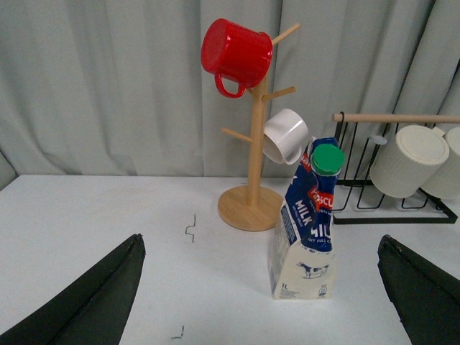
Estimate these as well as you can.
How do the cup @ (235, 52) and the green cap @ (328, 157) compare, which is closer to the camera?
green cap

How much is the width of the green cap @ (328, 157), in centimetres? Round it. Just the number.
3

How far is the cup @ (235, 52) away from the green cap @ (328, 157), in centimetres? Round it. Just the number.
18

